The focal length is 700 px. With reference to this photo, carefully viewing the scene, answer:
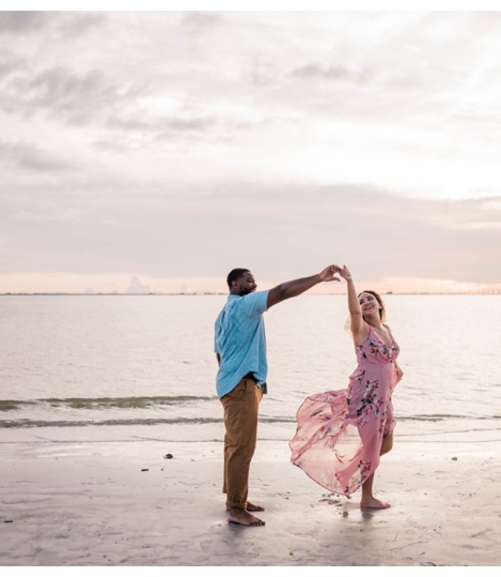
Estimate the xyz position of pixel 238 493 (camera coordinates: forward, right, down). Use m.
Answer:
(6.23, -0.11, 1.83)

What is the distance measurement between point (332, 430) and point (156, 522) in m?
1.85

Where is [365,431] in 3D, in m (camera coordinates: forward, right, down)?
(6.59, 1.08, 1.35)

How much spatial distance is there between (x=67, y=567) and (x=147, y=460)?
446cm

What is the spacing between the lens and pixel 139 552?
17.6 feet

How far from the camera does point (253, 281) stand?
621cm

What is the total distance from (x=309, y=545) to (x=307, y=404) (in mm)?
1672

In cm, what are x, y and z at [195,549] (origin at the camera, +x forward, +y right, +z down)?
(546, -43, 204)

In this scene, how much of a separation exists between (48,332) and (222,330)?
52979 mm

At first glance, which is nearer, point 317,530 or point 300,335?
point 317,530

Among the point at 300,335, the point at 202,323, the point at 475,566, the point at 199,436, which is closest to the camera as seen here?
the point at 475,566

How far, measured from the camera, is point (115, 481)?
26.1ft

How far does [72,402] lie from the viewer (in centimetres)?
1869

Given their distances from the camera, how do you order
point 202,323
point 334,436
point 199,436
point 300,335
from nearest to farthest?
1. point 334,436
2. point 199,436
3. point 300,335
4. point 202,323

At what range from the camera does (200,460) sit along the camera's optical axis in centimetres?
947

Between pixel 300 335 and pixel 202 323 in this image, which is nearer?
pixel 300 335

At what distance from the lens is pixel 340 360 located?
3462cm

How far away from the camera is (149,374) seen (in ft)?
92.5

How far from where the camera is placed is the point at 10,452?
10.1 meters

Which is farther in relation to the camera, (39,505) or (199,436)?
(199,436)

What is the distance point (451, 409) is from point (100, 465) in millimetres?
11417

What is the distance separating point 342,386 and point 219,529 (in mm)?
19710

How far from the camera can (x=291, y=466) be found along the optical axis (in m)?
9.04
